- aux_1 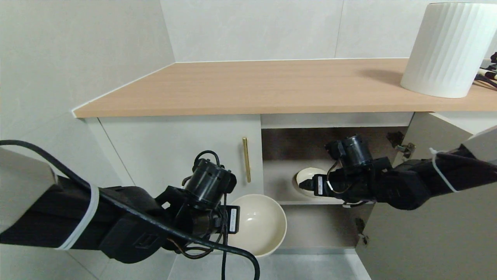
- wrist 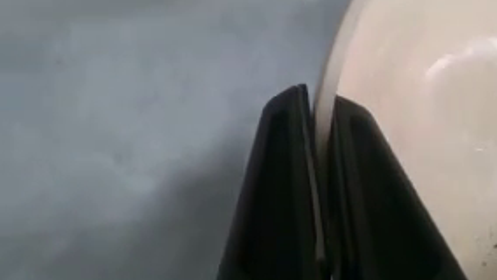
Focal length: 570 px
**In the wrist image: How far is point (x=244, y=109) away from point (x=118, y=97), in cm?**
14.6 cm

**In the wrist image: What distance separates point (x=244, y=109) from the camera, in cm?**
67.6 cm

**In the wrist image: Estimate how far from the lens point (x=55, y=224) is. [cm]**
67.0 cm

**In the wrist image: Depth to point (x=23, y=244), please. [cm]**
66.8 cm

